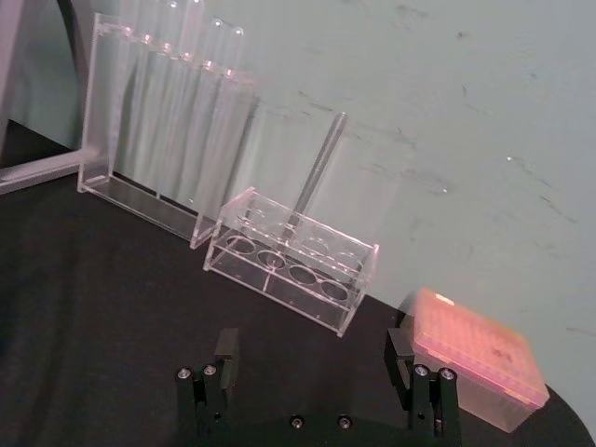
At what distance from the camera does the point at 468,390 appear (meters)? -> 0.317 meters
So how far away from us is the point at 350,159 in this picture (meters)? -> 0.383 meters
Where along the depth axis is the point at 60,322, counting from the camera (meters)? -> 0.265 meters
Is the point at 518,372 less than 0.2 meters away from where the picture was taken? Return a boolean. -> false
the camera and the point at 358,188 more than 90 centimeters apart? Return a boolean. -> false
